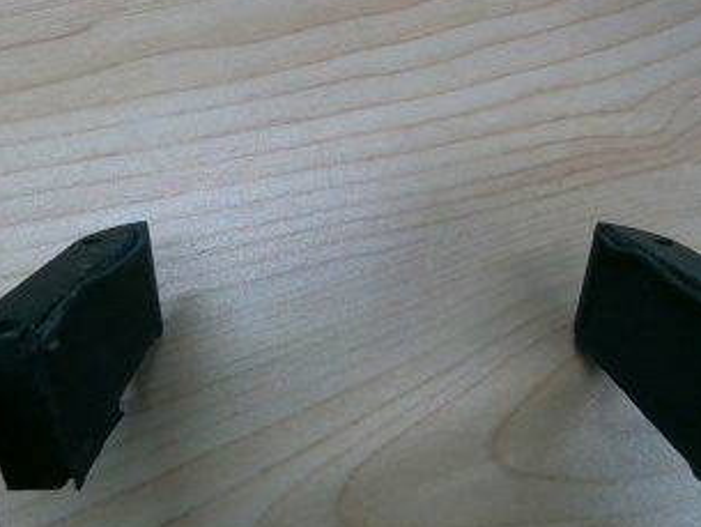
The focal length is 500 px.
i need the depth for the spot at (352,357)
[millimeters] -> ~130 mm.
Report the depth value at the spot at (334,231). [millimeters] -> ~139 mm.
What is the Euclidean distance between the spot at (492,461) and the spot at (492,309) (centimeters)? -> ~3.9 cm.
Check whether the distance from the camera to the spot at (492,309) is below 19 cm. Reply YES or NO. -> YES.
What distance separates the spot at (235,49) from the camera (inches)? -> ~5.9 in.
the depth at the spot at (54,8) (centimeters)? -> ~14.9 cm.
